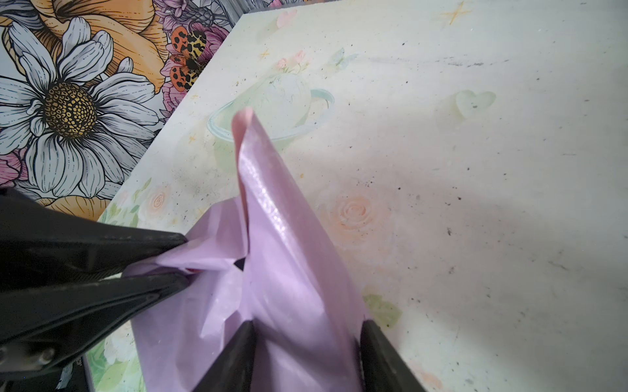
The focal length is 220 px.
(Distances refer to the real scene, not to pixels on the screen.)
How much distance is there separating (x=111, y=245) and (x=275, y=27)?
20.60 inches

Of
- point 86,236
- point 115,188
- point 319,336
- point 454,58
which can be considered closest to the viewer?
point 319,336

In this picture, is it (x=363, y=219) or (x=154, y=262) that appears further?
(x=363, y=219)

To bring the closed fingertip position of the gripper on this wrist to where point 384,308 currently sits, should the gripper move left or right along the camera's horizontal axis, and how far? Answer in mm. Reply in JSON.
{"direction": "right", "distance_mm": 68}

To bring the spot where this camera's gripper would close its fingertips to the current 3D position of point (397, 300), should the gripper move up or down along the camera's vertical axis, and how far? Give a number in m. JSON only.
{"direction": "down", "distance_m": 0.024}

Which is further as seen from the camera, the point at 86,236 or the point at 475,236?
the point at 475,236

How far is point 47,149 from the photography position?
45.6 cm

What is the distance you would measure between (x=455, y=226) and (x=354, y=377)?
0.164 metres

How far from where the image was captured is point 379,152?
0.250 metres

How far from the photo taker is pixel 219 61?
0.531m

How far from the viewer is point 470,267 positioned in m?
0.176

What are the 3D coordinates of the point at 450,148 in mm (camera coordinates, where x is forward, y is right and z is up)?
(217, 141, 55)

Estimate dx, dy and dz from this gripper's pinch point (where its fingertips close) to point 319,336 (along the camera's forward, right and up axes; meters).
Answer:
(-0.017, 0.005, 0.008)

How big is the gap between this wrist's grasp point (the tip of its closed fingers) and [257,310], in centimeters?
2.4

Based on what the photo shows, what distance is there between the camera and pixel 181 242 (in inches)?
4.78

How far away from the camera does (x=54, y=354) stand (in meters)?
0.104

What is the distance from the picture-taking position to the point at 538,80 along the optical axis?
20.5 centimetres

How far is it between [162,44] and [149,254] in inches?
24.56

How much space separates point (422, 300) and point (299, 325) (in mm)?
146

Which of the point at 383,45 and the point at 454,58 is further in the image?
the point at 383,45

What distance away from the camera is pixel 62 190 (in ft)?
1.616

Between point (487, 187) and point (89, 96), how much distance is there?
717 millimetres

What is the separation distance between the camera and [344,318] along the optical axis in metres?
0.081

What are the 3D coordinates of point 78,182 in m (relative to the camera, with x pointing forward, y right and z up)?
(0.507, -0.529, 0.057)

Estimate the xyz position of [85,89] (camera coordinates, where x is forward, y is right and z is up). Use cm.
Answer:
(46.4, -47.0, 23.5)

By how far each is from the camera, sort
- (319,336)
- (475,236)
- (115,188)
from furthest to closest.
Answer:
(115,188) > (475,236) > (319,336)

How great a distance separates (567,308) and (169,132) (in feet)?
2.144
